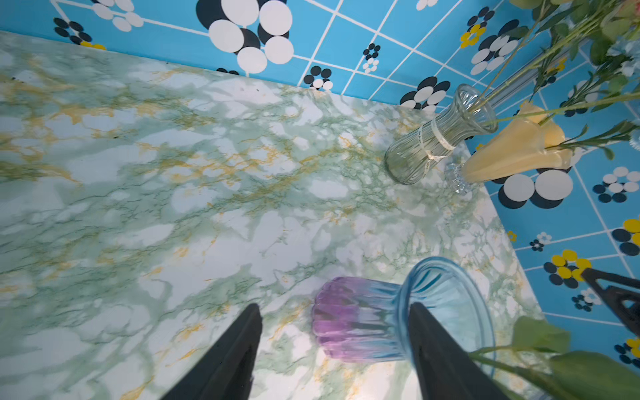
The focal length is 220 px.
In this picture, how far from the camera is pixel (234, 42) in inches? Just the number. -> 16.0
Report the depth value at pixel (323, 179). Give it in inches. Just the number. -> 17.9
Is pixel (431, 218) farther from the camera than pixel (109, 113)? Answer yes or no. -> Yes.
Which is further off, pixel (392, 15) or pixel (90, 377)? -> pixel (392, 15)
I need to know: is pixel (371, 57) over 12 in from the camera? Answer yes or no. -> Yes.
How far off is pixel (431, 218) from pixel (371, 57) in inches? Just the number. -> 15.1
